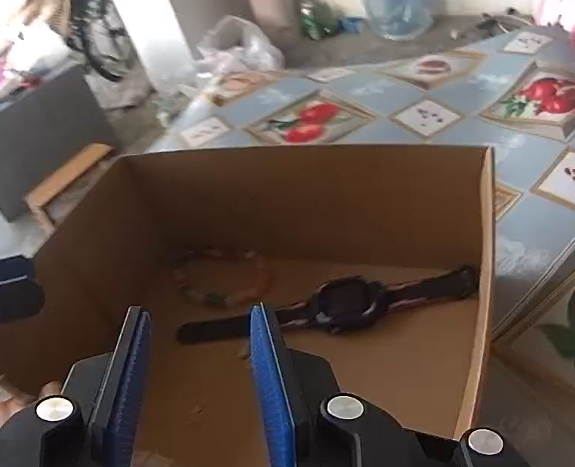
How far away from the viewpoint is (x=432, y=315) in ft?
1.06

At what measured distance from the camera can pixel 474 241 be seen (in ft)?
1.03

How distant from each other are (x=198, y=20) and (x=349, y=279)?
1.89 metres

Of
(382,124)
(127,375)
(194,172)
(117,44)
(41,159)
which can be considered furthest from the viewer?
(117,44)

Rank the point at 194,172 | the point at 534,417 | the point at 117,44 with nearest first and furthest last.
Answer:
the point at 534,417 < the point at 194,172 < the point at 117,44

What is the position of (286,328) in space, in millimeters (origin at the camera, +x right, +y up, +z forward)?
(0, -71, 346)

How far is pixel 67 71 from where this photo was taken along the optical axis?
1.46m

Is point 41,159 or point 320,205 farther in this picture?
point 41,159

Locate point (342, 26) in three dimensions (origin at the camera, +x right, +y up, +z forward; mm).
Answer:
(296, 993, 2094)

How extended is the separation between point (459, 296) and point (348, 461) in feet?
0.90

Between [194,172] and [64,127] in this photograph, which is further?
[64,127]

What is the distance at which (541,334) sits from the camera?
0.28 metres

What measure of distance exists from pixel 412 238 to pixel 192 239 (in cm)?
20.6

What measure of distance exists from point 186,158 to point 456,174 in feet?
0.68

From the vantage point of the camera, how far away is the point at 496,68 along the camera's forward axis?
0.54 meters

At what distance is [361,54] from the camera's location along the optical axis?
183.7 cm

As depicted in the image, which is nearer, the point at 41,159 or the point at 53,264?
the point at 53,264

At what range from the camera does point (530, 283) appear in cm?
31.0

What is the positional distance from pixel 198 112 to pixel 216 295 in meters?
0.38

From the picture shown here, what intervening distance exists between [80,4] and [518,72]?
2.14 metres

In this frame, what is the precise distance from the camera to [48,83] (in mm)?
1416

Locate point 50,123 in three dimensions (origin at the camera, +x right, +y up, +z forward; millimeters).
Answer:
(-833, 391, 1462)

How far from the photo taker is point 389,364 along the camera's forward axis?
0.999ft
